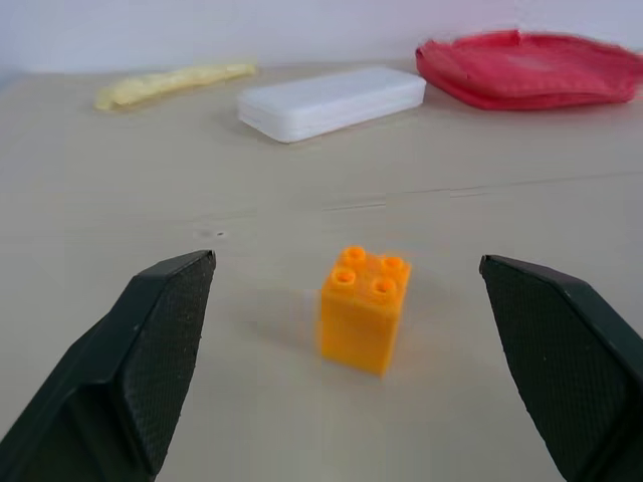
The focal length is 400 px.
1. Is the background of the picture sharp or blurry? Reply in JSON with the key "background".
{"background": "blurry"}
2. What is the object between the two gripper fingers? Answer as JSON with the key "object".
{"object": "toy building block"}
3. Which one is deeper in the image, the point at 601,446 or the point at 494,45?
point at 494,45
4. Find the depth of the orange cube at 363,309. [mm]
152
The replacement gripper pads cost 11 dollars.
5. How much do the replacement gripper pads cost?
The replacement gripper pads cost 11 dollars.
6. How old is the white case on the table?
Can't tell from the photo.
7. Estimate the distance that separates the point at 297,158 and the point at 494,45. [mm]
423
